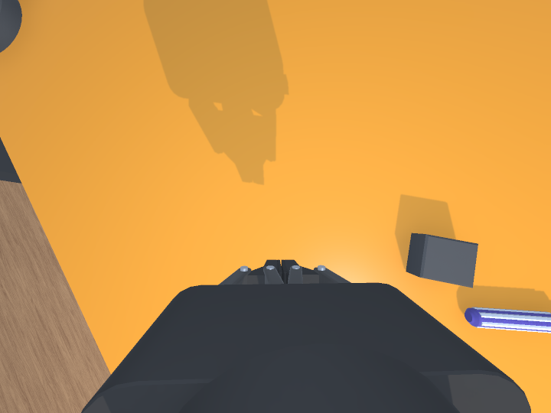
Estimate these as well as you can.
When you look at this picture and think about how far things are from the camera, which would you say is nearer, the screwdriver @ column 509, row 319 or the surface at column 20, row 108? The screwdriver @ column 509, row 319 is in front.
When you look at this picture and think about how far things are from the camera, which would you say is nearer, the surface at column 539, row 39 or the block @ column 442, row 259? The block @ column 442, row 259 is in front.
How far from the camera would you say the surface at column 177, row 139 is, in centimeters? Approximately 22.1 centimeters.
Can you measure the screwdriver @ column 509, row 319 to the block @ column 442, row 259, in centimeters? My estimate is 7.4 centimeters.
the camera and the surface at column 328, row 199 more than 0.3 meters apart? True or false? false
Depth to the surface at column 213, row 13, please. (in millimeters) I'd estimate 230 millimeters.
